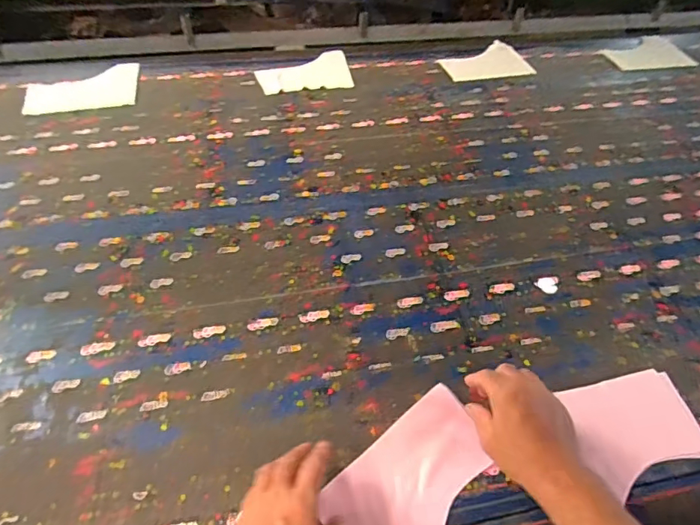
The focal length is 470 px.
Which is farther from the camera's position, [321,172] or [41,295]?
[321,172]

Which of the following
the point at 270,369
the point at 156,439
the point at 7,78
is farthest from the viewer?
the point at 7,78

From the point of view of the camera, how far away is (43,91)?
1117mm

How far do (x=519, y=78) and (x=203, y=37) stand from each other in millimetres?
851

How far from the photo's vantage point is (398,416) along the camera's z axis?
0.603m

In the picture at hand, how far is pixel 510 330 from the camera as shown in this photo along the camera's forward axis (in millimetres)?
702

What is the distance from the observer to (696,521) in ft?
1.868

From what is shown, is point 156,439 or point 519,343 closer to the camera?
point 156,439

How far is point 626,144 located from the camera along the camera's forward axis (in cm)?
100.7

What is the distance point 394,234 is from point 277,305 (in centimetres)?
24.6

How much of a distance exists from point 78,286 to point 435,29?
118.1 centimetres

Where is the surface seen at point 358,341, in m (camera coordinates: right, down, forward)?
(0.013, 0.115, 0.678)

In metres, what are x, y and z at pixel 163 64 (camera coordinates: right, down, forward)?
(-0.484, -0.511, 1.208)

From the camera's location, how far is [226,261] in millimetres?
772

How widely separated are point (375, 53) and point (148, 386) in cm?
108.9

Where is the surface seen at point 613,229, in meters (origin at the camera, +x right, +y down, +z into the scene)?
(0.479, -0.059, 0.849)

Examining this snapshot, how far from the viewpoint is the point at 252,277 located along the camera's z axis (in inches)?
29.46

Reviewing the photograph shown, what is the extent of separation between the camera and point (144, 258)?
0.774 m

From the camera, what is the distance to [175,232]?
2.654 feet

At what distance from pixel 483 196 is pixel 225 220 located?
483 mm

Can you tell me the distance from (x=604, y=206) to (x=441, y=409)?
55.2cm

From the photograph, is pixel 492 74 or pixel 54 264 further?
pixel 492 74

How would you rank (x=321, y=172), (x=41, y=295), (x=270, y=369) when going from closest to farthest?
1. (x=270, y=369)
2. (x=41, y=295)
3. (x=321, y=172)
